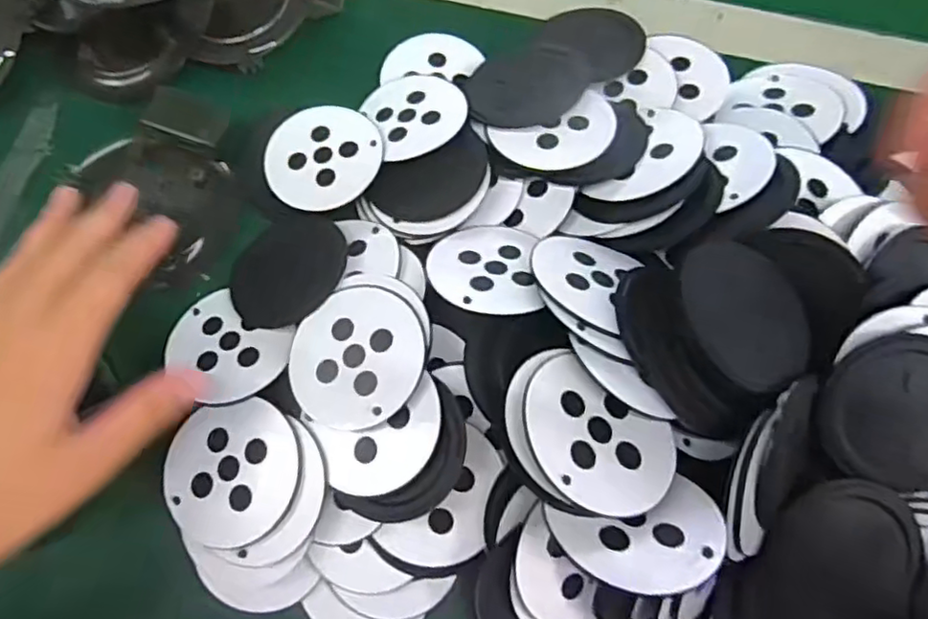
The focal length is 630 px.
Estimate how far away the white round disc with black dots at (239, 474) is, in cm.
27.0
